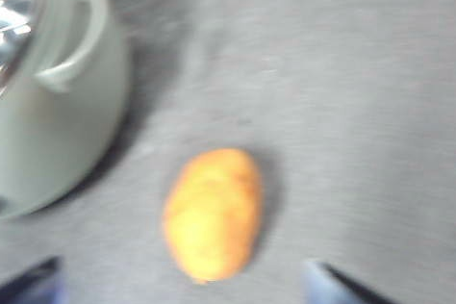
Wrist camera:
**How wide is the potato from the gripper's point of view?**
7 centimetres

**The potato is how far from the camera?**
29 centimetres

